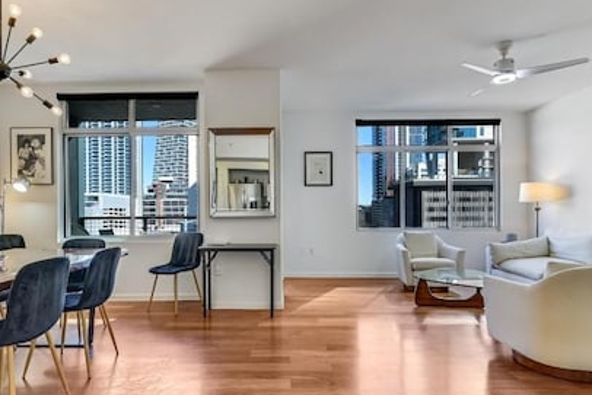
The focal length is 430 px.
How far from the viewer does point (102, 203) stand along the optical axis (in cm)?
541

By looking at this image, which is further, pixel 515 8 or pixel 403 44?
pixel 403 44

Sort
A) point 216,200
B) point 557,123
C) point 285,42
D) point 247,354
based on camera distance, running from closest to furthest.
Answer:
point 247,354 < point 285,42 < point 216,200 < point 557,123

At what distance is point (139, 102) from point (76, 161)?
1108mm

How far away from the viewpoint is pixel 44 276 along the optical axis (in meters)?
2.21

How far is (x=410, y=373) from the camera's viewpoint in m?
2.87

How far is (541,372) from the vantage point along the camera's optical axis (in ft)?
9.44

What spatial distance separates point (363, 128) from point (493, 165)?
2184 mm

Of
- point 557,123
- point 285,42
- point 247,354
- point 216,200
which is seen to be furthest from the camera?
point 557,123

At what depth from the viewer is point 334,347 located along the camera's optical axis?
3412 mm

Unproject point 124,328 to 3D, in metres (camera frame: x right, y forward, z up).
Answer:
(-1.61, 3.90, -1.23)

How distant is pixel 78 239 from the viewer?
4.39 m

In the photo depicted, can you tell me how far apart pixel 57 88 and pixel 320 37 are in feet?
11.2

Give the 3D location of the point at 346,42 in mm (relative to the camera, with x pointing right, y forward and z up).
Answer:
(462, 4053, 1439)

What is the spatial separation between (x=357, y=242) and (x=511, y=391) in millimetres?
4288

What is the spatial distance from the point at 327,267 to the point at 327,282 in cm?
48

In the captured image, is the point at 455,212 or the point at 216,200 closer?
the point at 216,200

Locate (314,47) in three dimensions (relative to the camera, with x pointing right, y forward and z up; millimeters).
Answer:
(167, 4135, 1431)

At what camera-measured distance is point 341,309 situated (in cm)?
467

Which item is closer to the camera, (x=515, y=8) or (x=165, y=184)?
(x=515, y=8)

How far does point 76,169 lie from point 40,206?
2.05 ft

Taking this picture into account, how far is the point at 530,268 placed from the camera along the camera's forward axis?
4.96 metres

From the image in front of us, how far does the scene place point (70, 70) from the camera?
4687mm
